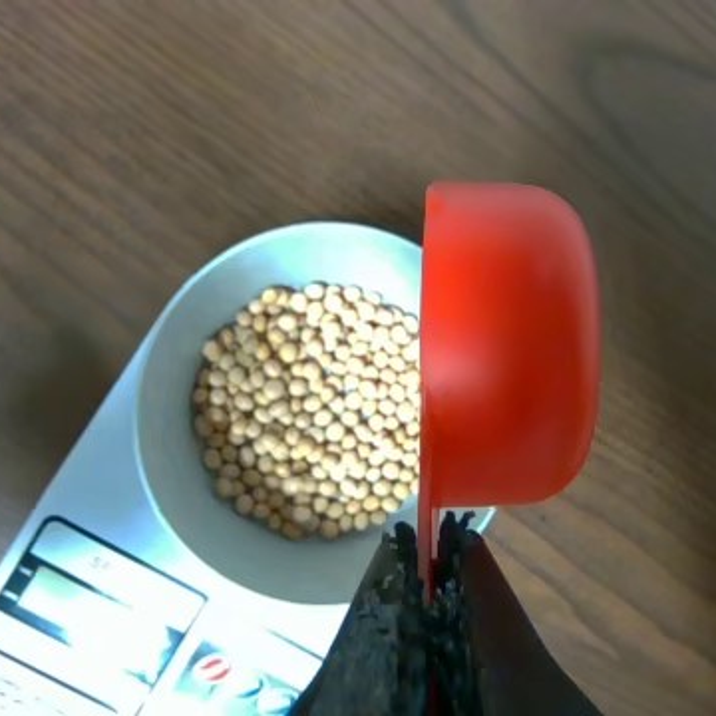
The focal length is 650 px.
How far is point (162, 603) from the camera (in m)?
0.25
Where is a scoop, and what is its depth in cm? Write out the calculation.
Position in the image: (508, 261)
Edges: (421, 388), (594, 390)
Size in the image = sqrt((594 - 421)**2 + (390 - 388)**2) = 173 px
Actual size ~ 2.6 cm
Distance from the camera = focal length * actual size / size in the image = 650 * 2.6 / 173 = 9.8 cm
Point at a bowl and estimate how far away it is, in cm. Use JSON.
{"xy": [331, 251], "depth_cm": 21.7}
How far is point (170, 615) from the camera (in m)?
0.25
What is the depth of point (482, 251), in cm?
9.4
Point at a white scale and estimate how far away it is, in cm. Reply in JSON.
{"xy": [110, 623], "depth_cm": 24.4}
